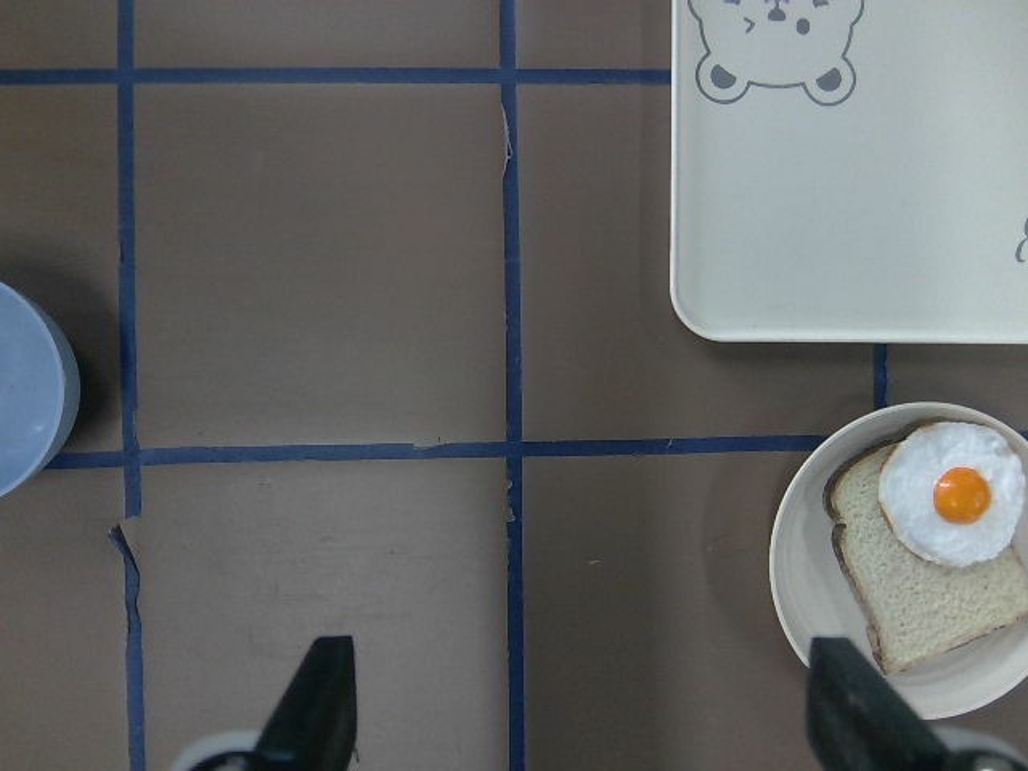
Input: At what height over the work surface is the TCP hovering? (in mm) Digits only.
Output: 318
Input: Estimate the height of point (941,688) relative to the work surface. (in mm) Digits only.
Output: 15
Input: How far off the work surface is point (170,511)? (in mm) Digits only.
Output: 0
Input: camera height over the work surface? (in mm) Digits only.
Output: 478
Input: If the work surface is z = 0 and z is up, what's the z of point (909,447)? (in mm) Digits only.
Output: 24
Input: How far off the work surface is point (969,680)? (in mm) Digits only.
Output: 17
